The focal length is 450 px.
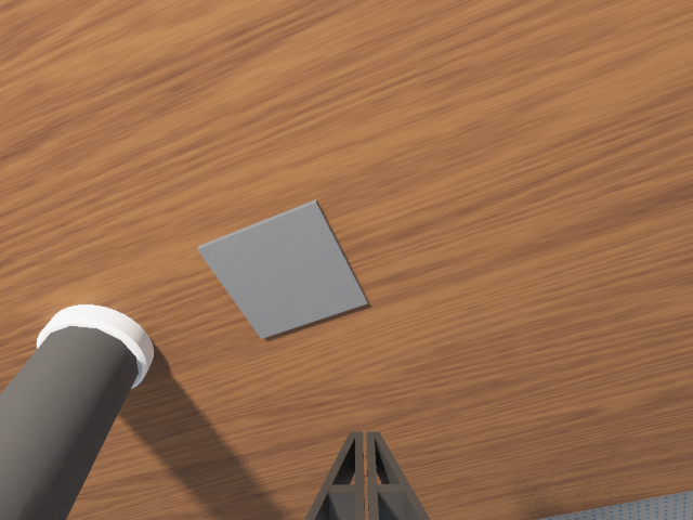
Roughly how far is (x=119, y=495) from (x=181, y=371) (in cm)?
24.0

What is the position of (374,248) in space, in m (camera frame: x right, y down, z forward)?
(0.021, -0.009, 0.345)

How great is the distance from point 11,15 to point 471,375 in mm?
430

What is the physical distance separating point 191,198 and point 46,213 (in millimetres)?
109

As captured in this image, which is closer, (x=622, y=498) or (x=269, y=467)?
(x=269, y=467)

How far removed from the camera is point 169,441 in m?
0.476

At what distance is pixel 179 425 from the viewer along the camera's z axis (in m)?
0.462

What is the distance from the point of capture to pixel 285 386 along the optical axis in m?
0.430

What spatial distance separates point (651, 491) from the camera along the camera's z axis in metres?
0.530

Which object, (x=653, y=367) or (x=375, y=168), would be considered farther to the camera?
(x=653, y=367)

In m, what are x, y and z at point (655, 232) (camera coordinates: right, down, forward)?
(0.233, -0.021, 0.338)

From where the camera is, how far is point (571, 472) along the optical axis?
20.05 inches

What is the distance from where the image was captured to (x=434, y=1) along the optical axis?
255mm

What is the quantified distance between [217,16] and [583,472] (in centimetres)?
57.1

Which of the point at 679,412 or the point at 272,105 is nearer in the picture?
the point at 272,105

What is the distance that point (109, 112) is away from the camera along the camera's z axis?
0.289 meters

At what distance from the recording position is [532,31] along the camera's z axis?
264mm
